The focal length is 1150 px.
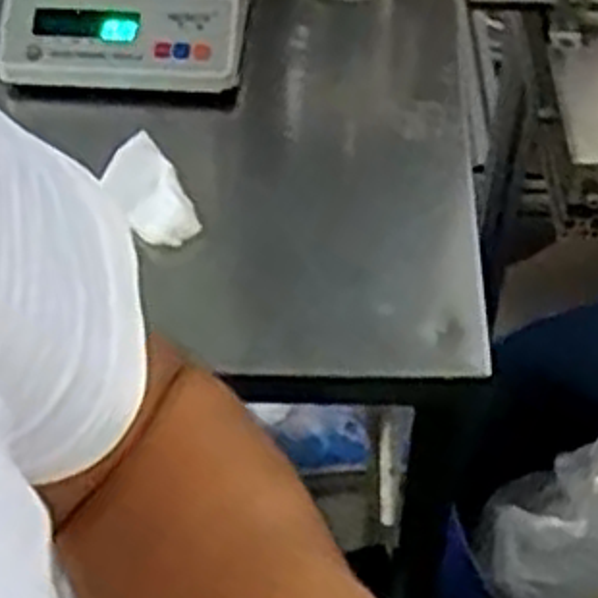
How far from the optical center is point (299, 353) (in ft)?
2.500

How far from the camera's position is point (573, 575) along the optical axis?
1028 mm

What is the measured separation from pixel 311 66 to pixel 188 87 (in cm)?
16.8

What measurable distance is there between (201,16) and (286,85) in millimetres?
177

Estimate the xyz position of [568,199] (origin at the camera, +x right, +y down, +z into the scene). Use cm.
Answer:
(22.1, -8.1, 93.1)

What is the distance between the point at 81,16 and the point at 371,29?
0.835ft

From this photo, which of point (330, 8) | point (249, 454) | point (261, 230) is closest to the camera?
point (249, 454)

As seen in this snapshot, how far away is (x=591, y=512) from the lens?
0.965m

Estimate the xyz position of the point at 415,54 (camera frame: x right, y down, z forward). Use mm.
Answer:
(103, -216, 998)

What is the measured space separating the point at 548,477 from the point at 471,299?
1.737 feet

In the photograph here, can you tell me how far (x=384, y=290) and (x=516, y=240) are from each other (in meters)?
0.576

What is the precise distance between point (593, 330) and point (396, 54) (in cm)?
42.9

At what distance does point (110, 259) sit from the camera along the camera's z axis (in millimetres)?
395

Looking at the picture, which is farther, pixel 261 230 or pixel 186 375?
pixel 261 230

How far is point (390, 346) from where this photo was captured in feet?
2.506

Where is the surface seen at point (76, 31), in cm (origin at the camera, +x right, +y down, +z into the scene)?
(-17.9, -21.4, 91.2)

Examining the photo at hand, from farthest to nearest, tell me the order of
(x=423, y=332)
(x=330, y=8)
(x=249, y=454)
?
(x=330, y=8) > (x=423, y=332) > (x=249, y=454)

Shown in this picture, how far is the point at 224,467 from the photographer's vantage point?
0.430 meters

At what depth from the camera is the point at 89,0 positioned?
91.5cm

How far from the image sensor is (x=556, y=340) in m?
1.271

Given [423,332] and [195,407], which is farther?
[423,332]

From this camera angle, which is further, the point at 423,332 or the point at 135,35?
the point at 135,35

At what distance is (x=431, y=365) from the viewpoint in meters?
0.755
